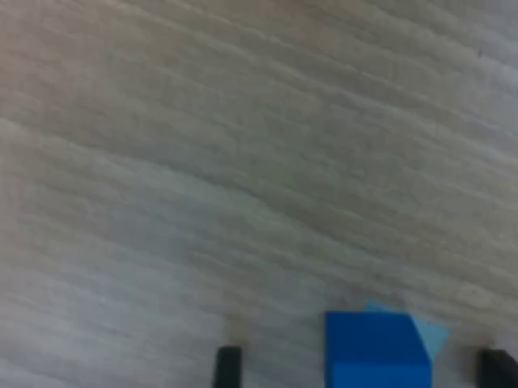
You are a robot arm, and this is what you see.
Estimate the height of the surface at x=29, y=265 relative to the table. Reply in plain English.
It's 0.0 cm up.

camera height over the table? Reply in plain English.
It's 13.7 cm up.

